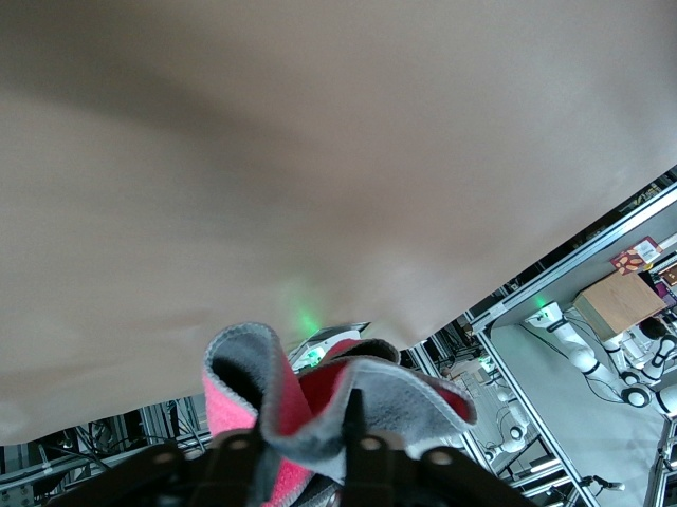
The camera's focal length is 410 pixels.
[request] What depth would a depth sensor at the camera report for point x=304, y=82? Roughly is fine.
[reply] Approximately 14 in.
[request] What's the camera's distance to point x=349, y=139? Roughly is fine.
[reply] Approximately 18 in.
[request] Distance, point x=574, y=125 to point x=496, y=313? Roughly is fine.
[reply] Approximately 65 in.
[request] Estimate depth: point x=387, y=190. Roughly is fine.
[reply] Approximately 23 in.
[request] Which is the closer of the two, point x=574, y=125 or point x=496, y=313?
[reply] Point x=574, y=125.
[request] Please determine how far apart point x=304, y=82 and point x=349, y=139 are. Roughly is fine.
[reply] Approximately 4 in.
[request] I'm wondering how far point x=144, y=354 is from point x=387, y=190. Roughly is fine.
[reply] Approximately 18 in.
